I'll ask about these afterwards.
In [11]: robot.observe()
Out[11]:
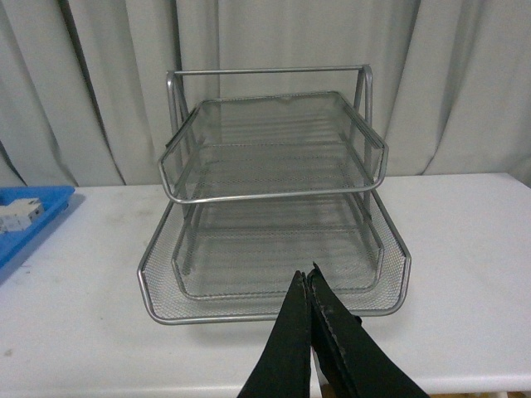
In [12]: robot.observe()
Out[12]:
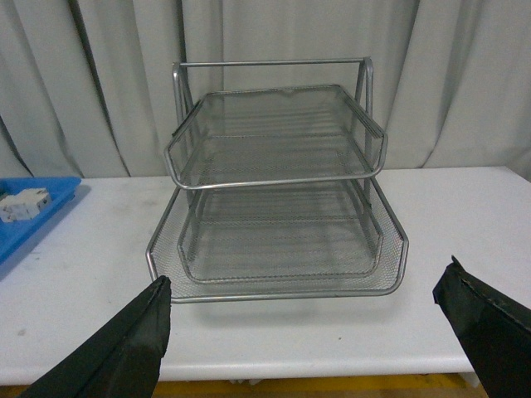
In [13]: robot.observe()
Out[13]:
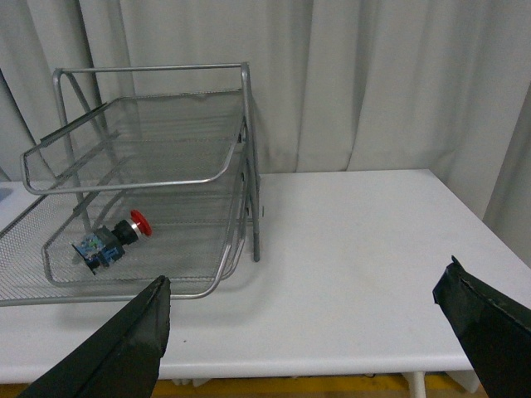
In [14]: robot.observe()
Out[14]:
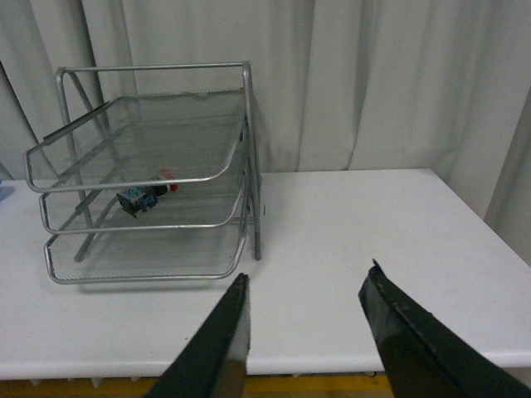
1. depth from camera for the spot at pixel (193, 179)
37.6 centimetres
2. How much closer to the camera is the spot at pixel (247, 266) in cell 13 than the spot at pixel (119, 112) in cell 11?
14.0 centimetres
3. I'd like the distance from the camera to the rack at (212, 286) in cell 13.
31.8 centimetres
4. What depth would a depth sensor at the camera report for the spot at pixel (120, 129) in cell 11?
65.7 centimetres
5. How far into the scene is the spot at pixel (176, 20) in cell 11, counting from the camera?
56.1 centimetres
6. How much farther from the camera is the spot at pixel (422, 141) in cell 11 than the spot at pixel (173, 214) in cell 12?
27.6 centimetres
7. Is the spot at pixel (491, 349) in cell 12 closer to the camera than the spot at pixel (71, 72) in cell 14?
yes
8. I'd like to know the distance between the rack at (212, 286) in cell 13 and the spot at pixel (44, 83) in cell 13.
57.7 centimetres
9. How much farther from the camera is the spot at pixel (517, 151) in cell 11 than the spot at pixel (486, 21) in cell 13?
11.5 centimetres
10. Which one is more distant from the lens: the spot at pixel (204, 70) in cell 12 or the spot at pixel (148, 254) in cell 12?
the spot at pixel (204, 70) in cell 12
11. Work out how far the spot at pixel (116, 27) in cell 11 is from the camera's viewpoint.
55.8 centimetres
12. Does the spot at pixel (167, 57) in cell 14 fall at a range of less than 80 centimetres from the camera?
yes
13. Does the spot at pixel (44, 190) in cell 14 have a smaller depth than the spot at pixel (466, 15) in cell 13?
yes
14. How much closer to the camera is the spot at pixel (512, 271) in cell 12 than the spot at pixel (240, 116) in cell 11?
18.5 centimetres
